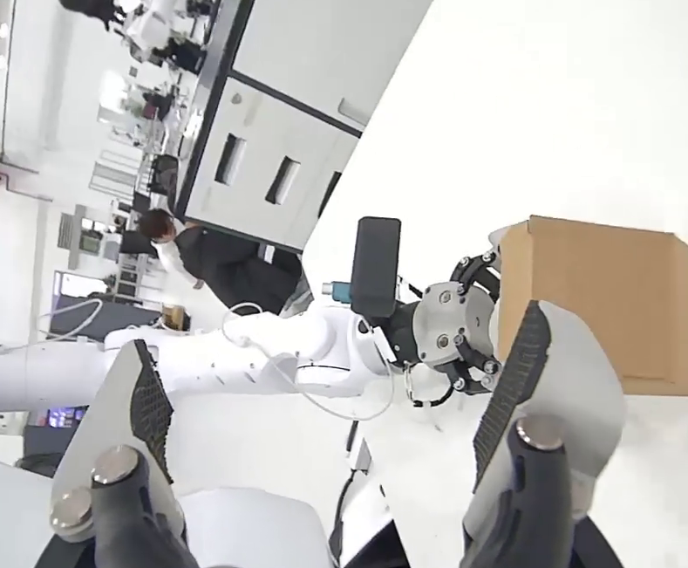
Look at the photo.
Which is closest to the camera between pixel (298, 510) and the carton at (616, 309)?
the carton at (616, 309)
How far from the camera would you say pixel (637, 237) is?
228 mm
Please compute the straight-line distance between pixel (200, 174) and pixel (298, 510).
833 mm
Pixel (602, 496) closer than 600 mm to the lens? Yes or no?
yes
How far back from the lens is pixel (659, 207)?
308 mm
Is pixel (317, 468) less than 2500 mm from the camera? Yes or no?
yes
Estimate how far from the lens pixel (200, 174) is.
1067 mm
